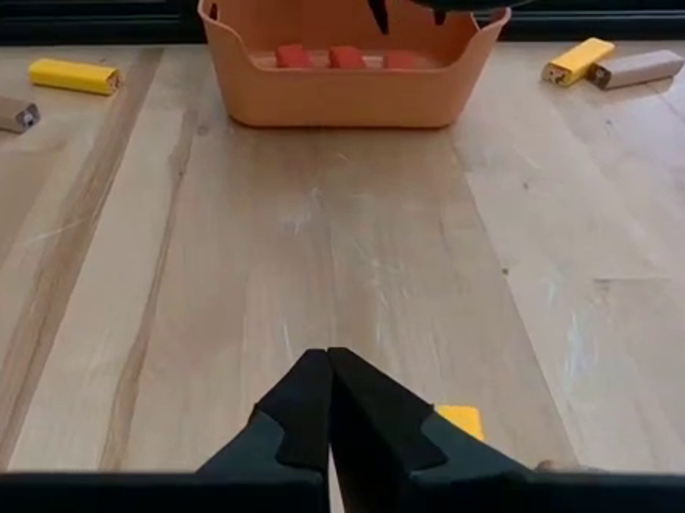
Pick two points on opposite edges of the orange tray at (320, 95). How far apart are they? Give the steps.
Actual span ~ 18.2 cm
Edges: (214, 62), (483, 64)
Apparent span = sqrt((483 - 214)**2 + (64 - 62)**2) = 269 px
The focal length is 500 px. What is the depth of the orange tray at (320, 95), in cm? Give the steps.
Depth = focal length * actual span / apparent span = 500 * 18.2 / 269 = 33.8 cm
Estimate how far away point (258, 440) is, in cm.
6.5
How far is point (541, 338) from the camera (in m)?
0.242
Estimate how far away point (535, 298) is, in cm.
26.0
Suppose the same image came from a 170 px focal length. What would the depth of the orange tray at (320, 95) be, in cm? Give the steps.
Depth = focal length * actual span / apparent span = 170 * 18.2 / 269 = 11.5 cm
